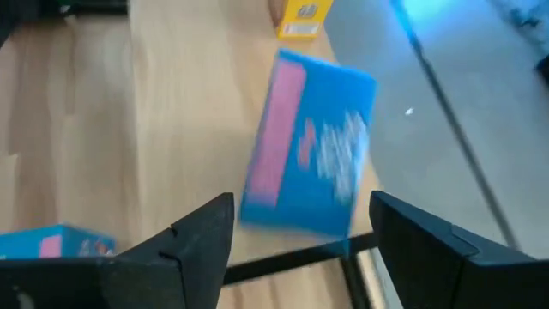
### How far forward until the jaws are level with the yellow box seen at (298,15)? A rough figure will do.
20 centimetres

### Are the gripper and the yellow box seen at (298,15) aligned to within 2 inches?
nope

